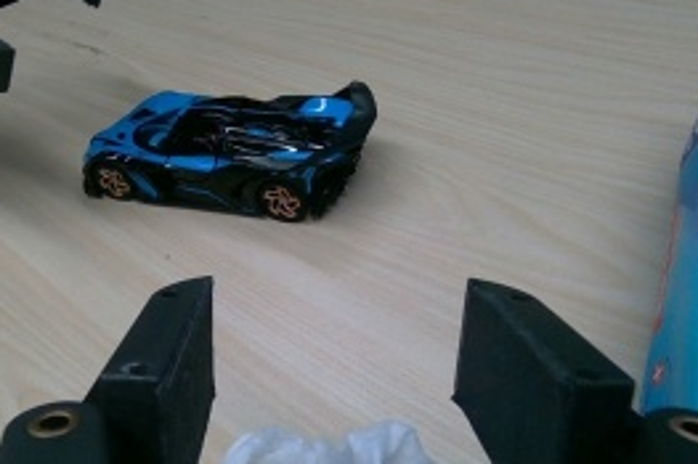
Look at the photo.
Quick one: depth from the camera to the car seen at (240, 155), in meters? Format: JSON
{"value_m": 0.252}
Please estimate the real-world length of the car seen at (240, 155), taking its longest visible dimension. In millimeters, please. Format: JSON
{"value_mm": 133}
